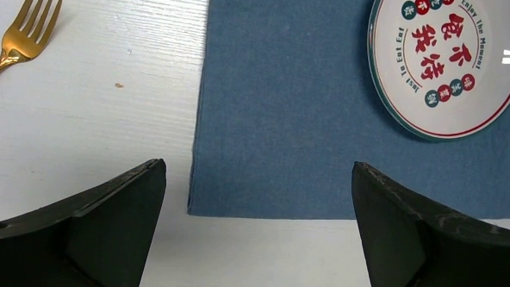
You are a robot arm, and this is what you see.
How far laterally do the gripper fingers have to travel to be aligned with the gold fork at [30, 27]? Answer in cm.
left by 17.9
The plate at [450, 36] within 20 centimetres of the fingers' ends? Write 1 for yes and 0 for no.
0
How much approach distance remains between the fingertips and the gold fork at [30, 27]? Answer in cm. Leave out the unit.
14.1
